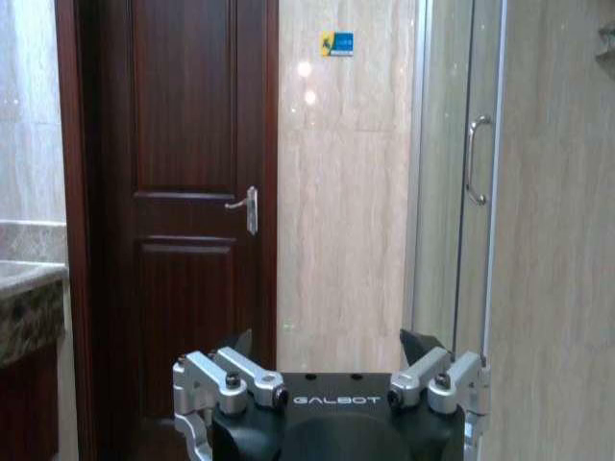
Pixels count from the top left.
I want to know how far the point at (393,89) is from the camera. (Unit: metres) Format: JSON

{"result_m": 1.19}

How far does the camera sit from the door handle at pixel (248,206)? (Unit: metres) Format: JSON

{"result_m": 1.32}

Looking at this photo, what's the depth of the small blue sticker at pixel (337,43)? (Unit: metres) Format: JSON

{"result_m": 1.18}

